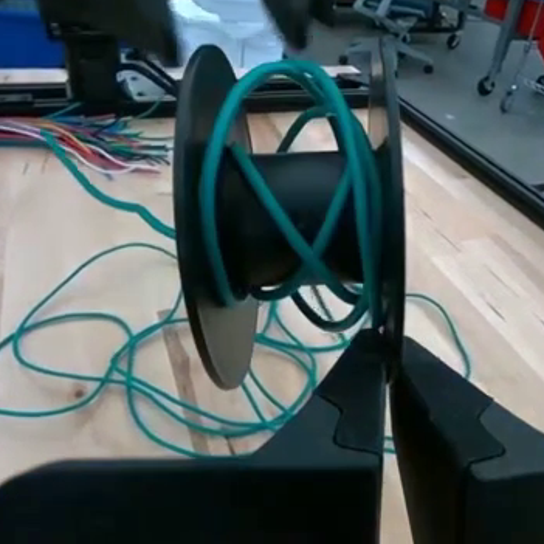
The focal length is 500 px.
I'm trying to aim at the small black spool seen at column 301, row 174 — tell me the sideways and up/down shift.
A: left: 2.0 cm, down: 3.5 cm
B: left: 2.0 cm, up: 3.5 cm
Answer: B: left: 2.0 cm, up: 3.5 cm
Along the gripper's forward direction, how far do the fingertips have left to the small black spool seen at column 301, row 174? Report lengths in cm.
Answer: 2.0 cm
